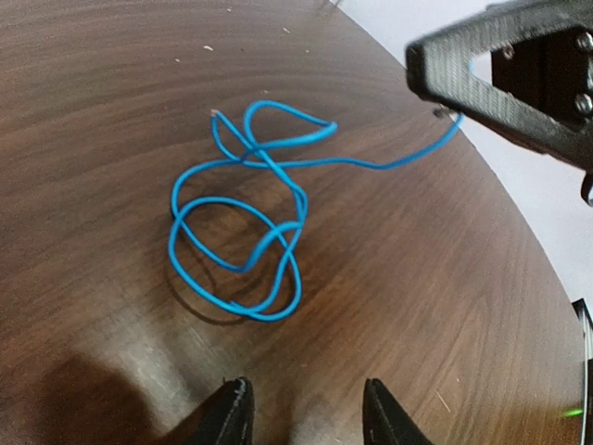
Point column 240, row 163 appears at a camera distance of 14.5 centimetres.
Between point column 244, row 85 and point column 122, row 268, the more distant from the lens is point column 244, row 85.
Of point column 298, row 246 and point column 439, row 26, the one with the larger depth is point column 439, row 26.
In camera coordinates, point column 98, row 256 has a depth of 9.2 centimetres.
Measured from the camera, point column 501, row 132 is 8.5 centimetres away.
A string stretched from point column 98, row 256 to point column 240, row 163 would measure 7.9 centimetres.
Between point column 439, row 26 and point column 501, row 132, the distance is 43.9 centimetres.
